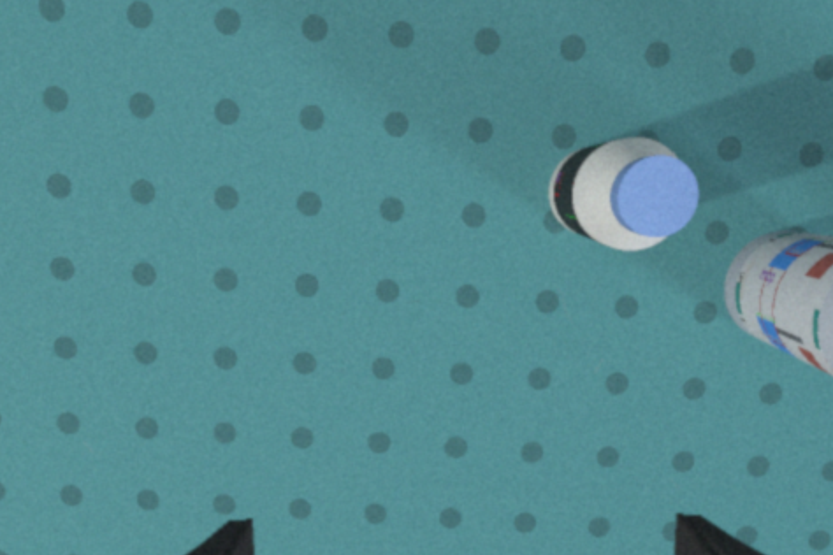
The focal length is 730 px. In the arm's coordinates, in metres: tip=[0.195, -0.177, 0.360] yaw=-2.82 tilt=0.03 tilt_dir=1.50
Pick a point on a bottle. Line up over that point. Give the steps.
Bottle: at (624, 194)
Going straight down, the gripper lands at: (447, 300)
Error right in the image ≈ 0.064 m
Error up in the image ≈ 0.060 m
Image right, in the arm's axes = (cos(yaw), sin(yaw)) = (cos(-2.82), sin(-2.82)) = (-0.949, -0.316)
Image up, in the arm's axes = (-sin(yaw), cos(yaw)) = (0.316, -0.949)
Move = error right × image right + error up × image up = 0.064 × (-0.949, -0.316) + 0.060 × (0.316, -0.949) = (-0.042, -0.077) m
New position = tip + move = (0.195, -0.177) + (-0.042, -0.077) = (0.153, -0.254) m
Distance to move = √((-0.042)² + (-0.077)²) = 0.088 m
Lined up before the move (within 0.02 m)? 0.088 ≥ 0.02, so no
